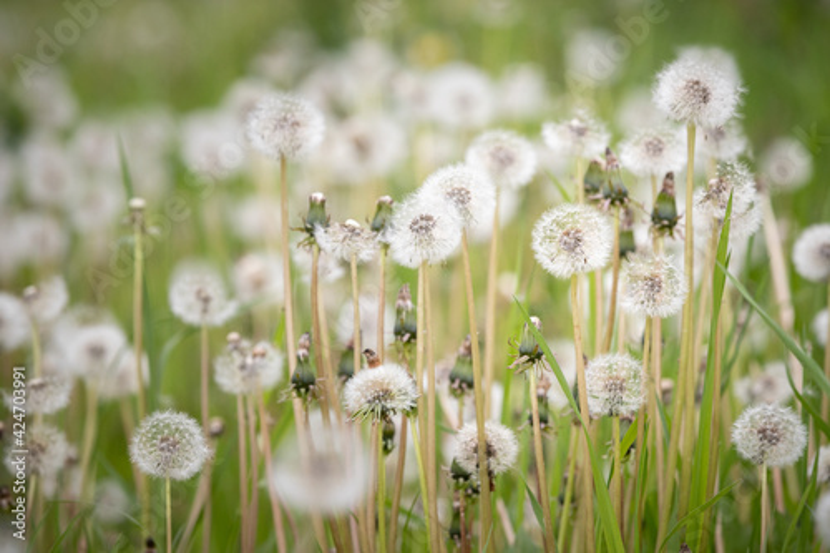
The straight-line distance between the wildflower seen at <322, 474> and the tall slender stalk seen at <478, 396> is 0.085 m.
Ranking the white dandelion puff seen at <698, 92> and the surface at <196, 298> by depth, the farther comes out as the surface at <196, 298>.
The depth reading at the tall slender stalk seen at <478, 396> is 0.598 m.
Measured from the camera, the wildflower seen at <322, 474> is 0.603 m away.
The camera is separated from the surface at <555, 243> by 0.612 m.
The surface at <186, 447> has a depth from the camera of 0.622 m.
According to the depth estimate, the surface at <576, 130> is 0.681 m from the camera.
